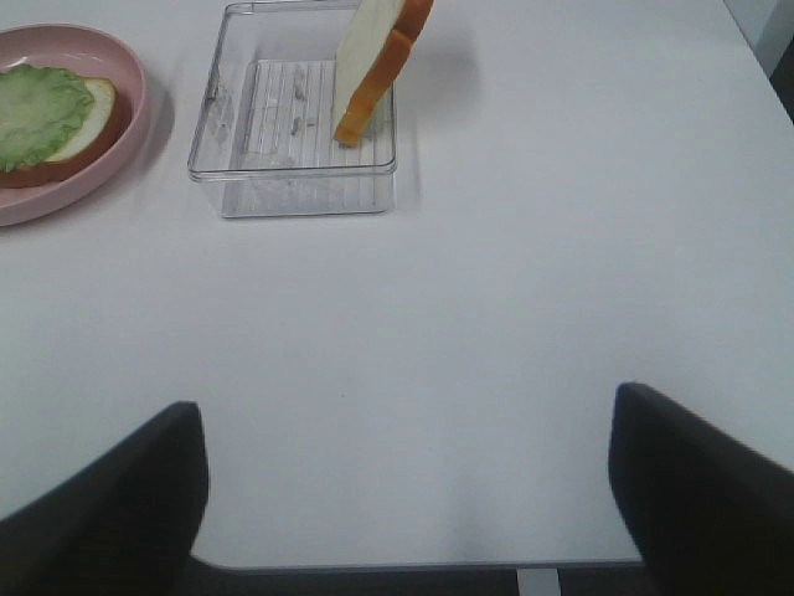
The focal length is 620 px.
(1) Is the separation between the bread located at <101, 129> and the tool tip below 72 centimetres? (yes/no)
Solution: yes
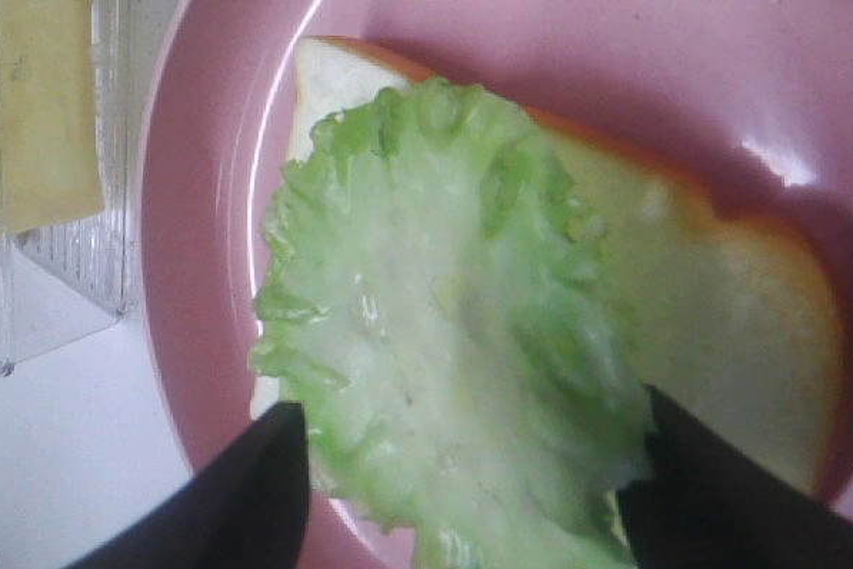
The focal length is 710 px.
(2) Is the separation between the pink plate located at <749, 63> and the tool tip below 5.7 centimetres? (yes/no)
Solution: no
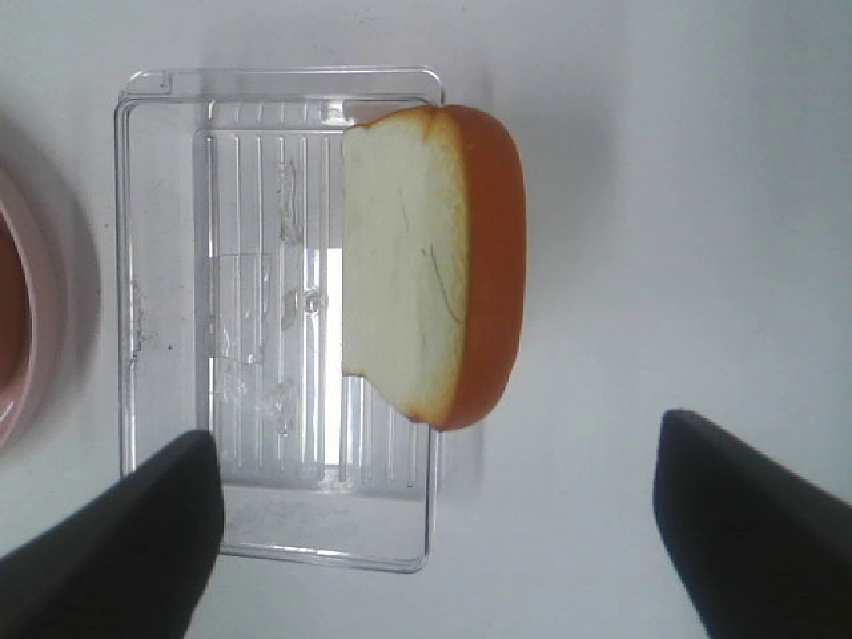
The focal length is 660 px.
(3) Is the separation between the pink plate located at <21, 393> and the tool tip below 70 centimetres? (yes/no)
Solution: yes
